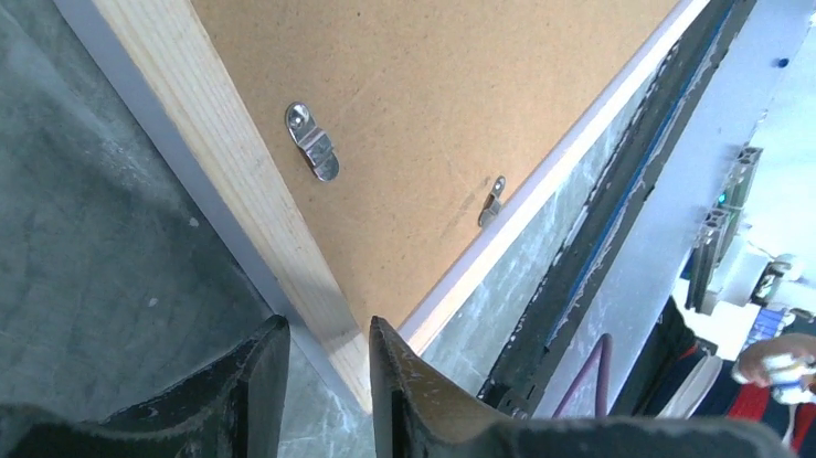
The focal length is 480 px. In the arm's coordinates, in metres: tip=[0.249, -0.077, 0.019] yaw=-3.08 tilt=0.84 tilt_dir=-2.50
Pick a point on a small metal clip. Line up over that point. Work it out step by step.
Small metal clip: at (311, 138)
Going straight down, the gripper lands at: (318, 317)
Error right in the image ≈ 0.005 m
Error up in the image ≈ 0.055 m
Image right, in the arm's axes = (cos(yaw), sin(yaw)) = (cos(-3.08), sin(-3.08)) = (-0.998, -0.062)
Image up, in the arm's axes = (-sin(yaw), cos(yaw)) = (0.062, -0.998)
Move = error right × image right + error up × image up = 0.005 × (-0.998, -0.062) + 0.055 × (0.062, -0.998) = (-0.002, -0.055) m
New position = tip + move = (0.249, -0.077) + (-0.002, -0.055) = (0.247, -0.132) m
Distance to move = √((-0.002)² + (-0.055)²) = 0.055 m
Lined up before the move (within 0.02 m)? 0.055 ≥ 0.02, so no
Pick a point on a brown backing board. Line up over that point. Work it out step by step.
Brown backing board: at (447, 87)
Going straight down, the gripper lands at: (318, 317)
Error right in the image ≈ 0.068 m
Error up in the image ≈ 0.064 m
Image right, in the arm's axes = (cos(yaw), sin(yaw)) = (cos(-3.08), sin(-3.08)) = (-0.998, -0.062)
Image up, in the arm's axes = (-sin(yaw), cos(yaw)) = (0.062, -0.998)
Move = error right × image right + error up × image up = 0.068 × (-0.998, -0.062) + 0.064 × (0.062, -0.998) = (-0.064, -0.068) m
New position = tip + move = (0.249, -0.077) + (-0.064, -0.068) = (0.185, -0.145) m
Distance to move = √((-0.064)² + (-0.068)²) = 0.093 m
Lined up before the move (within 0.02 m)? 0.093 ≥ 0.02, so no
